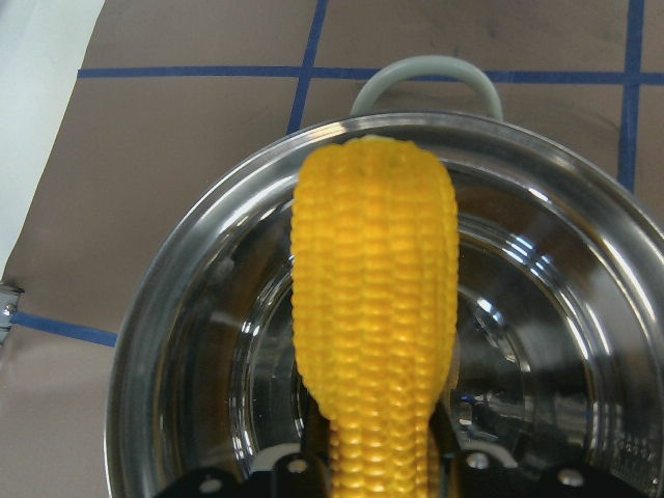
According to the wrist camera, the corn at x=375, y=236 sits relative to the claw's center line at 6 centimeters up.
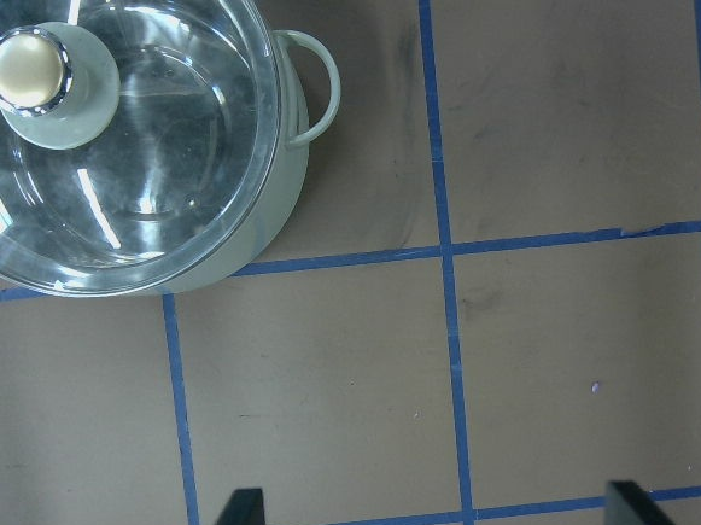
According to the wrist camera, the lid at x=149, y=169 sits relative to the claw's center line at 12 centimeters up.
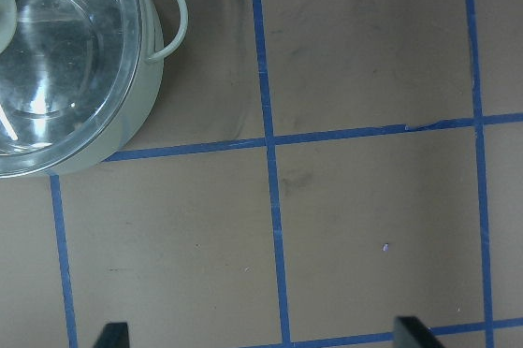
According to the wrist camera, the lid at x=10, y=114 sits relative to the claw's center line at 9 centimeters up.
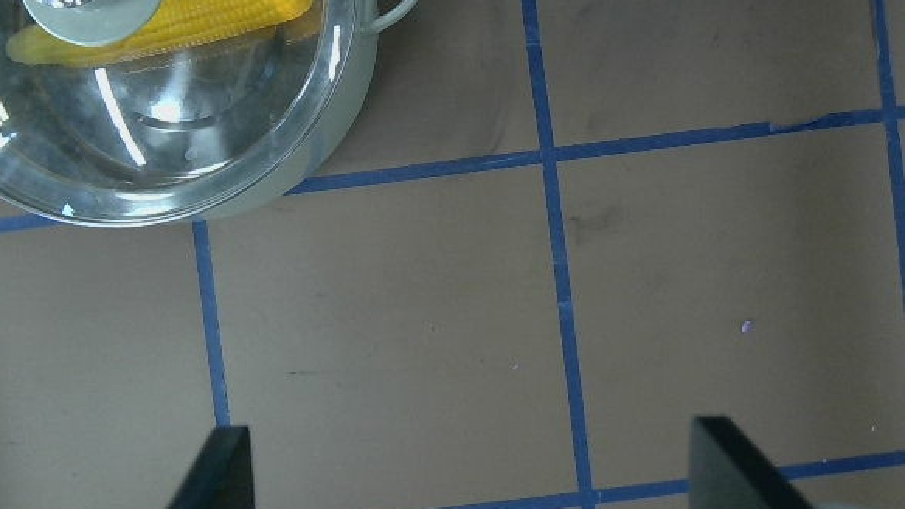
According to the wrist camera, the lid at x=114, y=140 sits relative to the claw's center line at 5 centimeters up.
